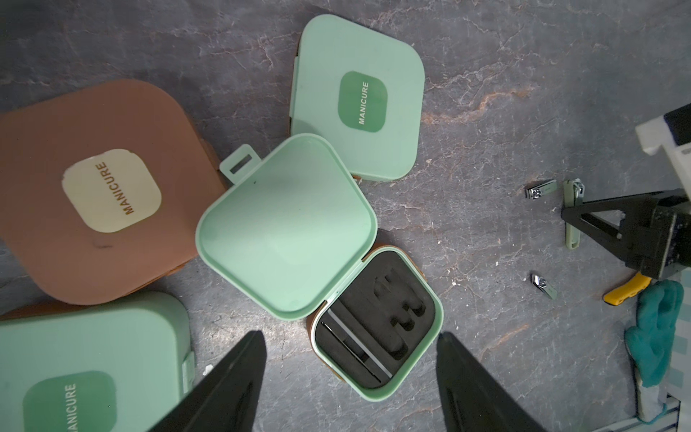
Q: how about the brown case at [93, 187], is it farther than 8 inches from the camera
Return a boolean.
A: false
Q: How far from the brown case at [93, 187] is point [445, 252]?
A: around 11.0 inches
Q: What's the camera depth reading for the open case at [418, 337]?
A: around 9.2 inches
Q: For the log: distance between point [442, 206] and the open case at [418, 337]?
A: around 4.9 inches
